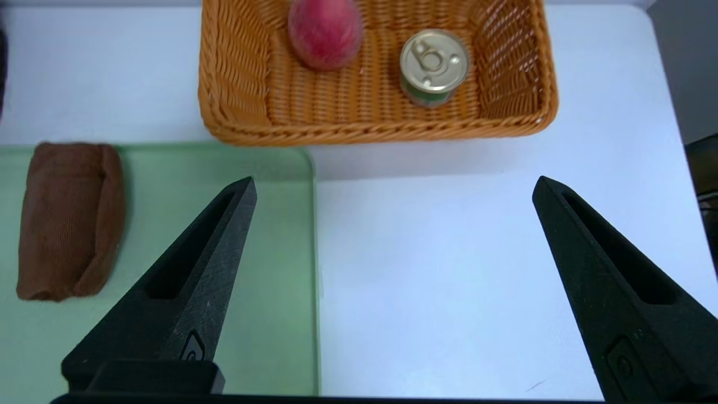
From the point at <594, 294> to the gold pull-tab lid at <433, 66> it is 30.3 centimetres.
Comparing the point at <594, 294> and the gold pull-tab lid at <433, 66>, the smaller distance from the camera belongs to the point at <594, 294>.
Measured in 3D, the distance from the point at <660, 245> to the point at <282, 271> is 38.5 centimetres.
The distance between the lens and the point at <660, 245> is 37.2 centimetres.
